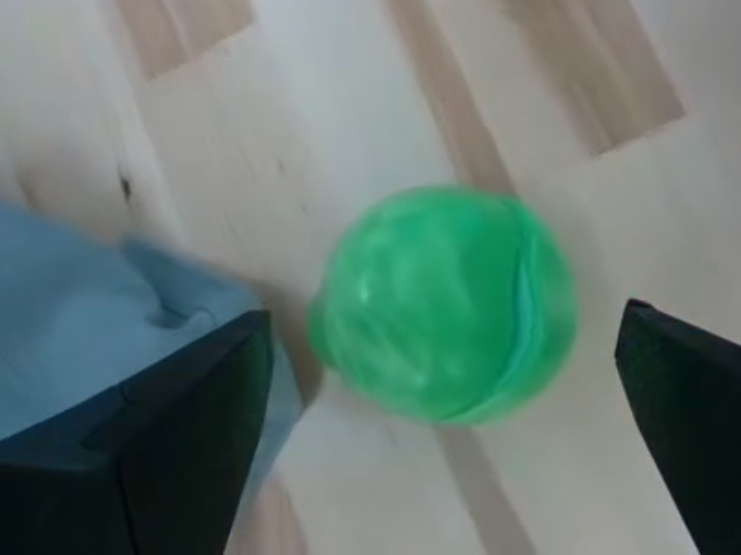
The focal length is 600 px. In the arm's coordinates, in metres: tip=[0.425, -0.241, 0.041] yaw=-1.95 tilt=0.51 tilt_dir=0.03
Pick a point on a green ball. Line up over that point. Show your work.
Green ball: pixel (443, 308)
Spot straight below the gripper: (440, 333)
Error right in the image ≈ 0.001 m
Error up in the image ≈ 0.004 m
Image right, in the arm's axes = (cos(yaw), sin(yaw)) = (cos(-1.95), sin(-1.95)) = (-0.370, -0.929)
Image up, in the arm's axes = (-sin(yaw), cos(yaw)) = (0.929, -0.370)
Move = error right × image right + error up × image up = 0.001 × (-0.370, -0.929) + 0.004 × (0.929, -0.370) = (0.003, -0.002) m
Target = tip + move = (0.425, -0.241) + (0.003, -0.002) = (0.428, -0.243) m
Length of the move = √(0.003² + (-0.002)²) = 0.004 m
Lined up before moving (within 0.02 m)? 0.004 < 0.02, so yes
